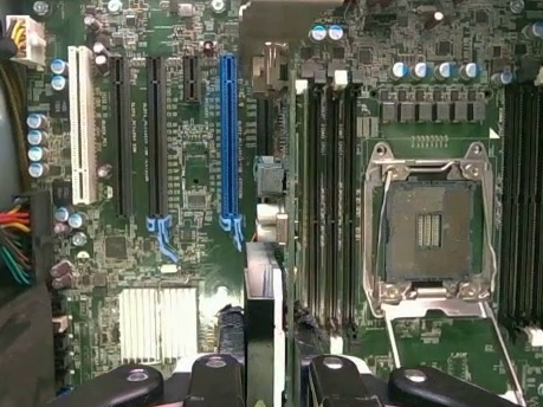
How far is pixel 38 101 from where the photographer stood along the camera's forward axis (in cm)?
25.3

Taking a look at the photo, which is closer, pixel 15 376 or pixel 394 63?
pixel 15 376

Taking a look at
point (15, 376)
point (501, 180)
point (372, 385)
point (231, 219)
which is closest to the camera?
point (372, 385)

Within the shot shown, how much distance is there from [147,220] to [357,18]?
0.540 ft

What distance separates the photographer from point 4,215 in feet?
0.726

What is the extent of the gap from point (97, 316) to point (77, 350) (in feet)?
0.080

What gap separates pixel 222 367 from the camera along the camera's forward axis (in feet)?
0.352

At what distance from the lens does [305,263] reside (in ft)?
0.900

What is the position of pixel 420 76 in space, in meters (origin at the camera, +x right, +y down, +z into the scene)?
(0.083, -0.071, 0.261)

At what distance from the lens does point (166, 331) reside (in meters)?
0.270

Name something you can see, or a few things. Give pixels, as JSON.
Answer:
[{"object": "thin dark gpu card", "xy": [265, 296]}]

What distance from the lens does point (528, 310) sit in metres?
0.288

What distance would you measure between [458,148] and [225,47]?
146 millimetres

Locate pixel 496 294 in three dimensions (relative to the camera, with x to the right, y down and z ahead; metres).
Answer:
(0.133, 0.054, 0.287)

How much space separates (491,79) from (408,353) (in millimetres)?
168

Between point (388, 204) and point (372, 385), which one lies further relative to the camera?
point (388, 204)

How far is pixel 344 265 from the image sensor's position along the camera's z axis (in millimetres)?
276

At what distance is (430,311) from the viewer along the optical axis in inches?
10.89
